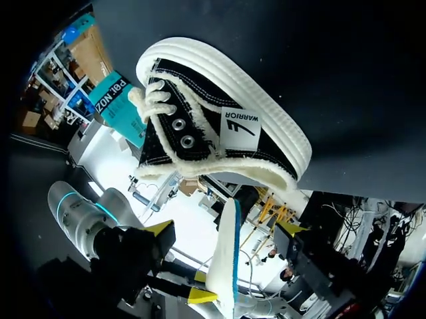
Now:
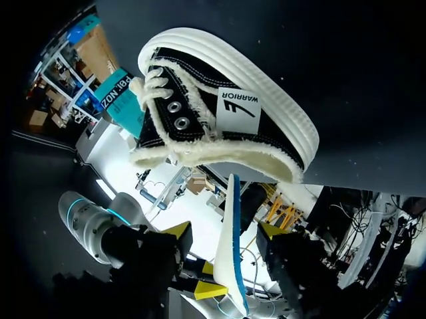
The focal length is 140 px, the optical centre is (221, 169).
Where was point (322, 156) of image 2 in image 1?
[314, 165]
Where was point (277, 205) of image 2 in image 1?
[270, 205]
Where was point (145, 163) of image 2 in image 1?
[151, 177]
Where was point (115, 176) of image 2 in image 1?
[106, 177]
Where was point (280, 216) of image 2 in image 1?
[272, 216]
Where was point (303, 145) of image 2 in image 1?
[297, 158]
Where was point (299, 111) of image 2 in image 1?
[294, 127]
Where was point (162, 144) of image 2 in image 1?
[170, 162]
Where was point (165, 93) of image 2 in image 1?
[169, 109]
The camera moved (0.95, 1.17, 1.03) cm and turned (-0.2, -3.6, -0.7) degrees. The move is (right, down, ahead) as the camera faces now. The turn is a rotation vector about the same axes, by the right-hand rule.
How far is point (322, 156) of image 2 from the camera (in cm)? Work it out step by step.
In image 1: (314, 165)
Lens distortion: too large to triangulate
Depth by eye ≈ 13.3 cm
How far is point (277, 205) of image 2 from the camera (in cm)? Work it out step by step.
In image 1: (270, 205)
Lens distortion: too large to triangulate
Depth by eye ≈ 313.0 cm
